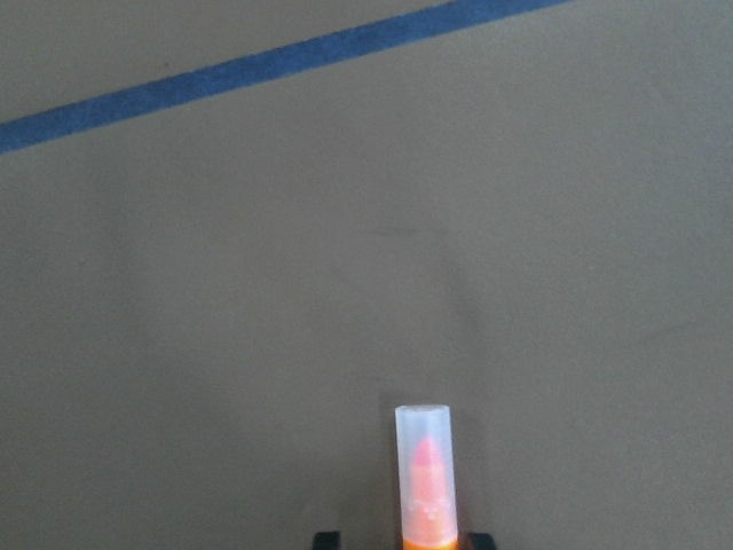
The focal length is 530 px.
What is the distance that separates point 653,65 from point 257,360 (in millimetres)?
156

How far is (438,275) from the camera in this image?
165mm

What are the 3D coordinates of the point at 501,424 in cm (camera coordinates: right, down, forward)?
(4.0, 4.4, 16.0)

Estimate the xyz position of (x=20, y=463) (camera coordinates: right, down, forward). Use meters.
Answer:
(-0.106, 0.057, 0.162)

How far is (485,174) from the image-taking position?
0.168 m

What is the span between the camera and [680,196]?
0.165 meters

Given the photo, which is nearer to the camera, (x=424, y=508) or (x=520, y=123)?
(x=424, y=508)

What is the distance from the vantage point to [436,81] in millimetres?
171

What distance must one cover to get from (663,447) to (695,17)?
13.7cm

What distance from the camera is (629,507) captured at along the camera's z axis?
0.513ft

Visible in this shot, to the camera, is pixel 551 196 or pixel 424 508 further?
pixel 551 196

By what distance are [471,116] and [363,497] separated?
0.122 metres

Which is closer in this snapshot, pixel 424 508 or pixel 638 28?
pixel 424 508

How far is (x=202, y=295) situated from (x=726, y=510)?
17.0 cm

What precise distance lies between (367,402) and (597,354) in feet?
0.233

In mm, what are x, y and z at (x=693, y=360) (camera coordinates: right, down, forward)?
(98, 25, 160)

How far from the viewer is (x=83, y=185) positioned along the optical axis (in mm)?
170

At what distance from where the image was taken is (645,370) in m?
0.160

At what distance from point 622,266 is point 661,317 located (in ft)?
0.063

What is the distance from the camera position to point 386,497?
0.158 meters

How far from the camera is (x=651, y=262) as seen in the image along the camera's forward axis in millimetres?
163
